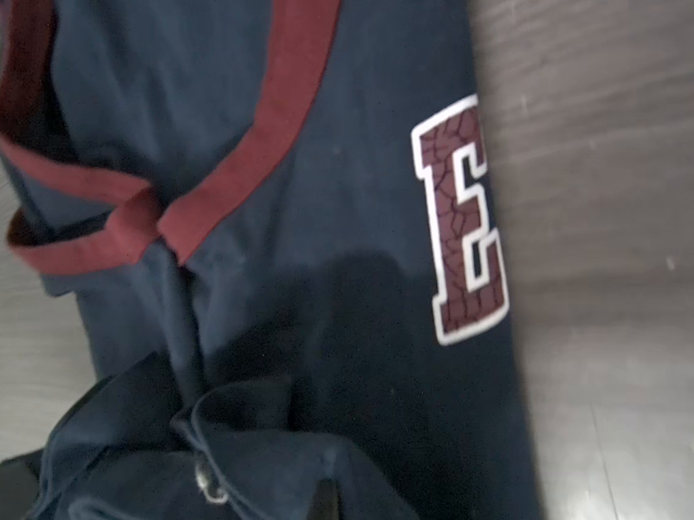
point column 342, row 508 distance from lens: 9 centimetres.
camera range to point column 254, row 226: 16 centimetres.
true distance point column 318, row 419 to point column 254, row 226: 7 centimetres.
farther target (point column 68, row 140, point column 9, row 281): Point column 9, row 281.
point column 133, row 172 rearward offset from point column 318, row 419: 5 centimetres.
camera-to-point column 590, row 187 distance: 10 centimetres.
